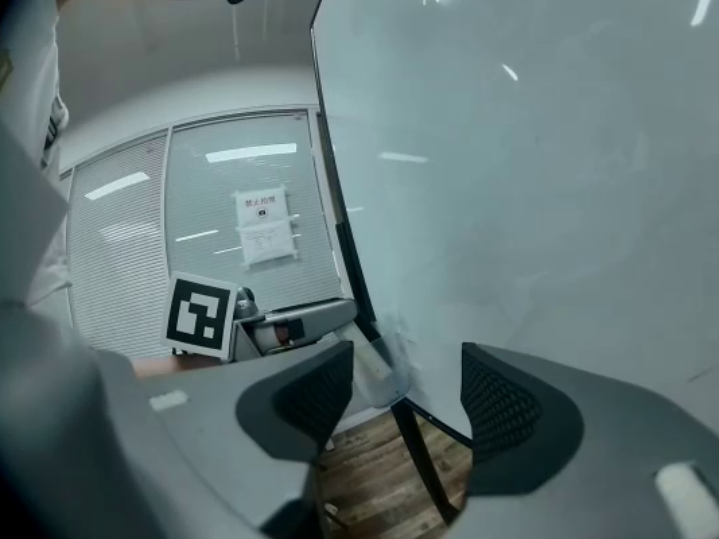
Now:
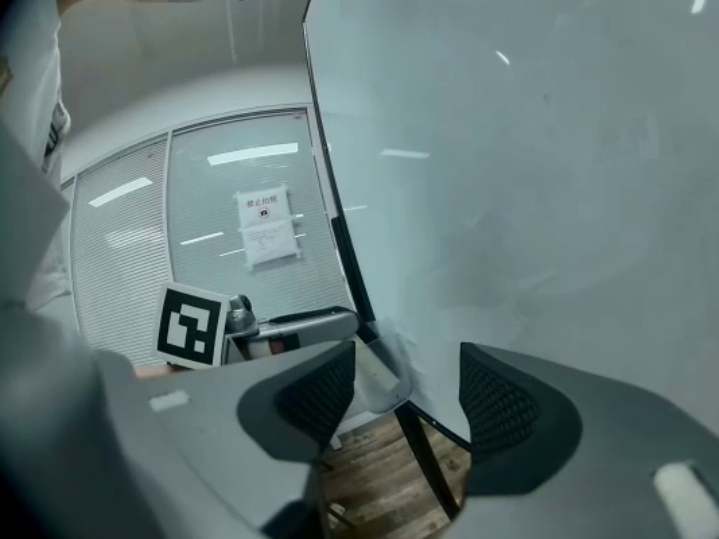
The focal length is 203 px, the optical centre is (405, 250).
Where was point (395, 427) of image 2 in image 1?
[388, 428]
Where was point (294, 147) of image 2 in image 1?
[293, 147]
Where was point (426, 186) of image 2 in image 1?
[429, 195]
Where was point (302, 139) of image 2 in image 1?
[301, 140]
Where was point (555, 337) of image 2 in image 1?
[542, 332]
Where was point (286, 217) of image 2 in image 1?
[284, 217]
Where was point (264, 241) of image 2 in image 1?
[262, 241]
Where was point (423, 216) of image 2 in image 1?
[425, 222]
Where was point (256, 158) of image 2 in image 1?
[256, 157]
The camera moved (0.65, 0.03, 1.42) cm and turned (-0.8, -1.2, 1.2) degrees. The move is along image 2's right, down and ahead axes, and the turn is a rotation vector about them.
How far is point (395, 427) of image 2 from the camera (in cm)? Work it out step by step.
Same point in image 1: (388, 428)
Lens distortion: too large to triangulate
Estimated depth ~ 107.2 cm
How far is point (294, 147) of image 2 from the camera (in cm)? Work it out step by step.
Same point in image 1: (293, 147)
Lens distortion: too large to triangulate
Estimated depth ~ 124.0 cm
